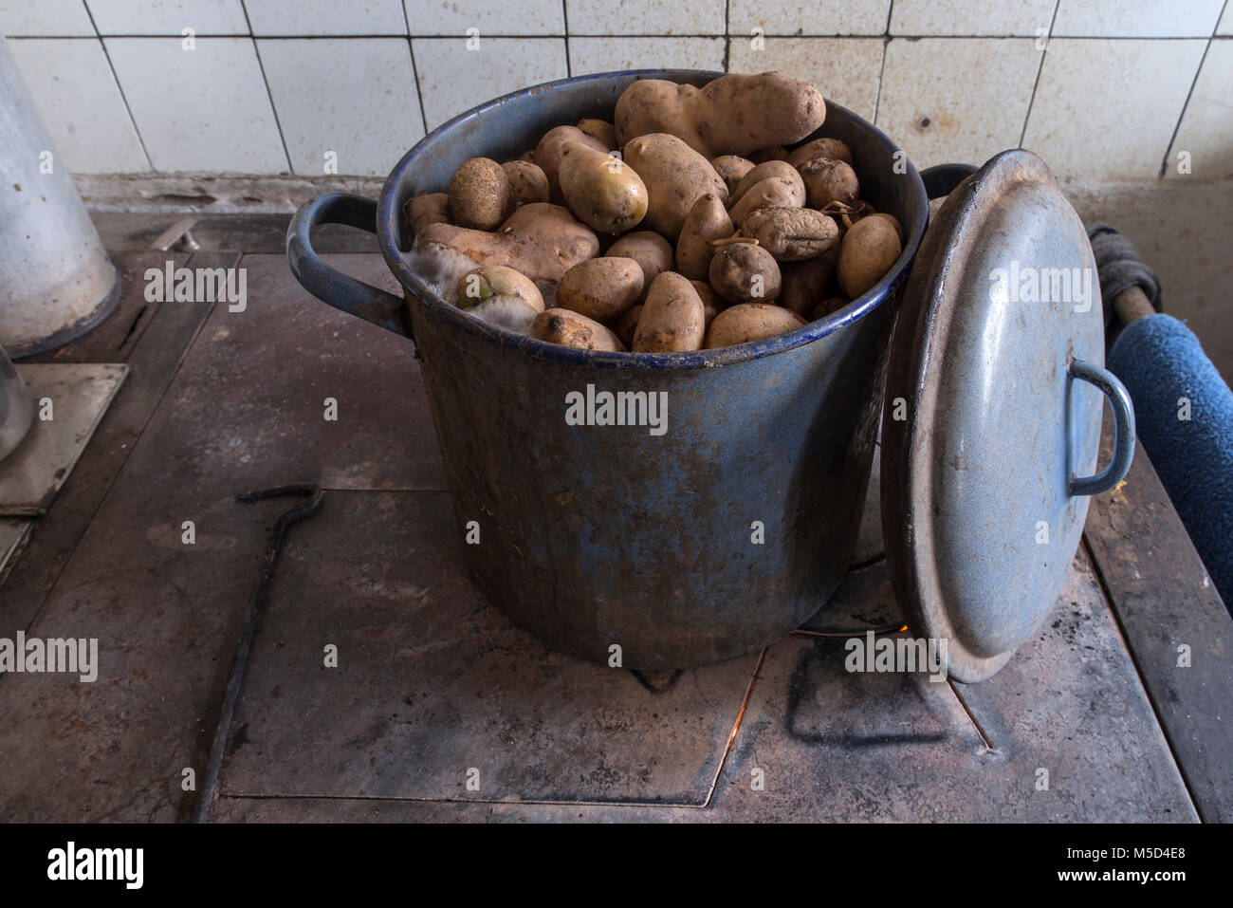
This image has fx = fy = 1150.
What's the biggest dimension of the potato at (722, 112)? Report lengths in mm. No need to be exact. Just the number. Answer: 143
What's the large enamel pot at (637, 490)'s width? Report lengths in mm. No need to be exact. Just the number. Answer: 367
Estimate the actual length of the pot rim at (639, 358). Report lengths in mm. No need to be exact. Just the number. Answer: 286
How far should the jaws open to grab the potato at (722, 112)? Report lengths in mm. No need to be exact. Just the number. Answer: 52
